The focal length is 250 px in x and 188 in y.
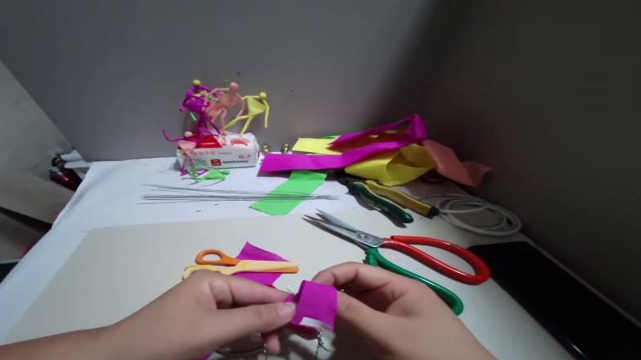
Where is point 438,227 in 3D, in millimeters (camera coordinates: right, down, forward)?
(156, 89, 377)

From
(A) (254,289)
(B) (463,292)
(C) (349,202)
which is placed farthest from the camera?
(C) (349,202)

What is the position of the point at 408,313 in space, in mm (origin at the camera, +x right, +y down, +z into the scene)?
(55, 110, 155)

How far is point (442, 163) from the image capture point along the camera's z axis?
44.1 centimetres

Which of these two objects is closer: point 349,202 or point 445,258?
point 445,258

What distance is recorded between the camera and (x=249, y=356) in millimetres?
183

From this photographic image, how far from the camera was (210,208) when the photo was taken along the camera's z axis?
0.39 metres

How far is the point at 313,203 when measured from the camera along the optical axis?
1.395ft

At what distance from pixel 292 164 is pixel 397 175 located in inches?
7.30

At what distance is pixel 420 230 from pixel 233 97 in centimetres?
41.9

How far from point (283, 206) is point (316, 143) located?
23.2 centimetres

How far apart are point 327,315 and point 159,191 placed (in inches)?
17.16

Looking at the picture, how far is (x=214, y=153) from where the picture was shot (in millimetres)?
502

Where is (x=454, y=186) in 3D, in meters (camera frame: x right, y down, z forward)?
(0.220, 0.021, 0.498)

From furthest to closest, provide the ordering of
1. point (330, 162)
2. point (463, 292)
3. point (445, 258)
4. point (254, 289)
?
point (330, 162), point (445, 258), point (463, 292), point (254, 289)

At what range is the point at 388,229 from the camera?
1.184 feet

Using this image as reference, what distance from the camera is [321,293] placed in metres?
0.15

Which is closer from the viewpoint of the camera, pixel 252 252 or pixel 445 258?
pixel 252 252

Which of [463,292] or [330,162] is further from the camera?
[330,162]

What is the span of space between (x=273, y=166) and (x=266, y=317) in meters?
0.40

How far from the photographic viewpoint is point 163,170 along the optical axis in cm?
51.4

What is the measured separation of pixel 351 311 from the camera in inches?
5.81

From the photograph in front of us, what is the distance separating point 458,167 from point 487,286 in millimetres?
239
